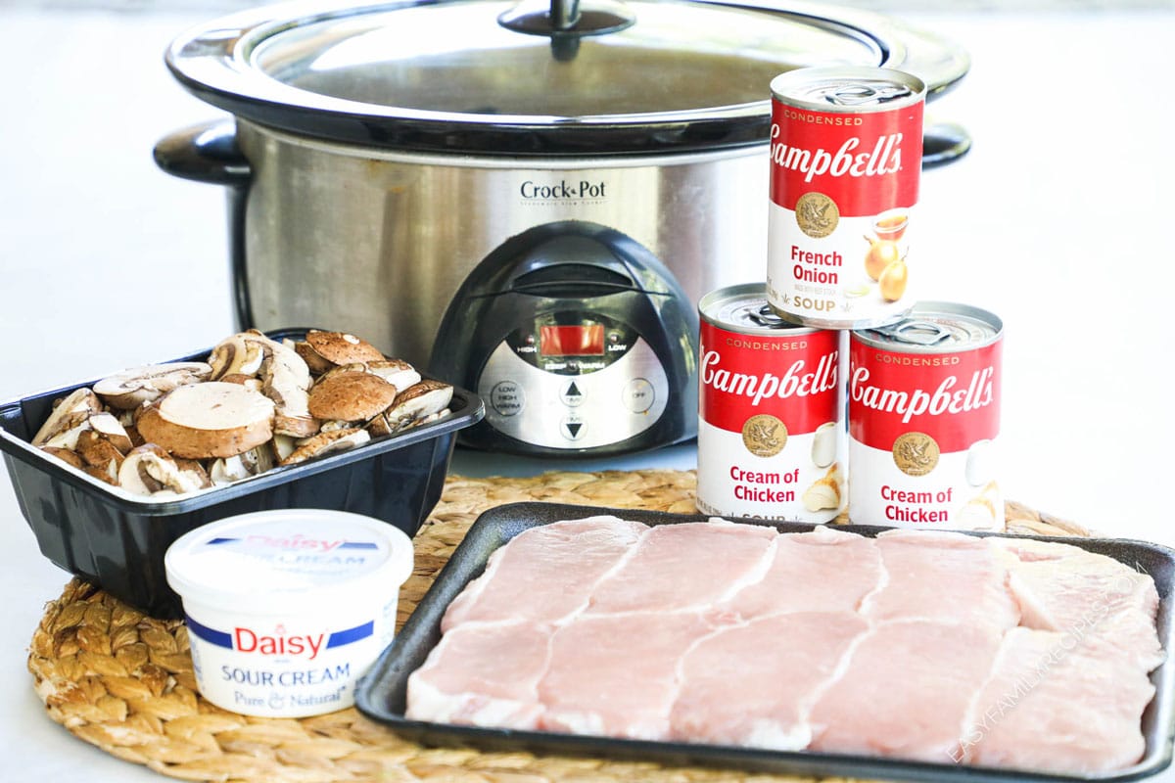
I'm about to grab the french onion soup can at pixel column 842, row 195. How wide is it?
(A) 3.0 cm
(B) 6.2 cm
(B)

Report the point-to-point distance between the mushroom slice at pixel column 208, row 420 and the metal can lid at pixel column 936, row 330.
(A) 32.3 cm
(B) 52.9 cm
(A)

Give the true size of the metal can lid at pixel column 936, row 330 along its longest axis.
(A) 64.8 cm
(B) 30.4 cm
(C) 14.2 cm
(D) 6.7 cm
(D)

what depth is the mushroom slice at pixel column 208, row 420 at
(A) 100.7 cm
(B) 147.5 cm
(A)

